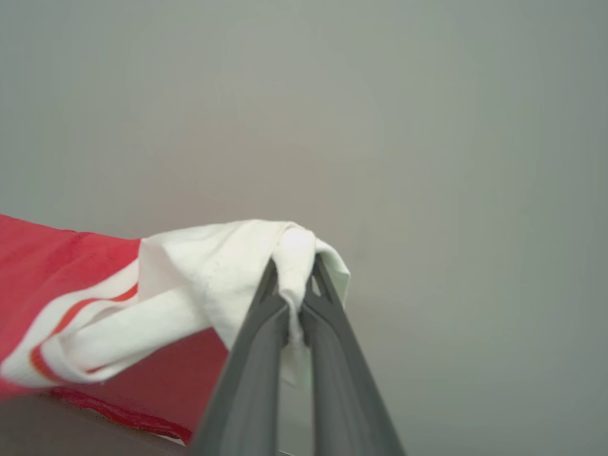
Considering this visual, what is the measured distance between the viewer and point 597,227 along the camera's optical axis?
284mm

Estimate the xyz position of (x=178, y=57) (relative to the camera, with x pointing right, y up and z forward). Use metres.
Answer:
(-0.124, 0.170, 0.299)

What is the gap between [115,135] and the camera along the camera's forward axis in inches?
13.84

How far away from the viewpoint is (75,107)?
347mm

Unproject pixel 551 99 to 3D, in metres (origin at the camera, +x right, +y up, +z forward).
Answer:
(0.198, 0.103, 0.252)

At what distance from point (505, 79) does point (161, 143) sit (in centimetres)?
33.6

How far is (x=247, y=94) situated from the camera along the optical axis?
300mm

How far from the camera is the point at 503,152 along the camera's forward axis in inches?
10.85

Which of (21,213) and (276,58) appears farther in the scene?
(21,213)

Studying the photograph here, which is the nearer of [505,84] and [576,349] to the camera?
[505,84]

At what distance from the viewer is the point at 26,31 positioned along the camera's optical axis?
32.1 centimetres

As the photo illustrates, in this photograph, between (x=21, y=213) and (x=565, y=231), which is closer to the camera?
(x=565, y=231)

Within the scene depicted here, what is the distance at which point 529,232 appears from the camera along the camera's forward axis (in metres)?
0.30

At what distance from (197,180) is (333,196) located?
0.517ft

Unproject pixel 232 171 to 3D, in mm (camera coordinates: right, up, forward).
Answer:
(-79, 62, 338)

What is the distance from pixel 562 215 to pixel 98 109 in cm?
49.0

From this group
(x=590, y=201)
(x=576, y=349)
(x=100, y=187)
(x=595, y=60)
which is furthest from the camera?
(x=100, y=187)

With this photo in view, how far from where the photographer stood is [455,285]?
1.110 feet

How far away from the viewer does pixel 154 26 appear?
11.50 inches

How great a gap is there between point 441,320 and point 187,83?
376mm

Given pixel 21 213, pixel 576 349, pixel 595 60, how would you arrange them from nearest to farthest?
1. pixel 595 60
2. pixel 576 349
3. pixel 21 213

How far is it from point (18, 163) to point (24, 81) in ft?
0.40

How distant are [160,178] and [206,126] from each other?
92 millimetres
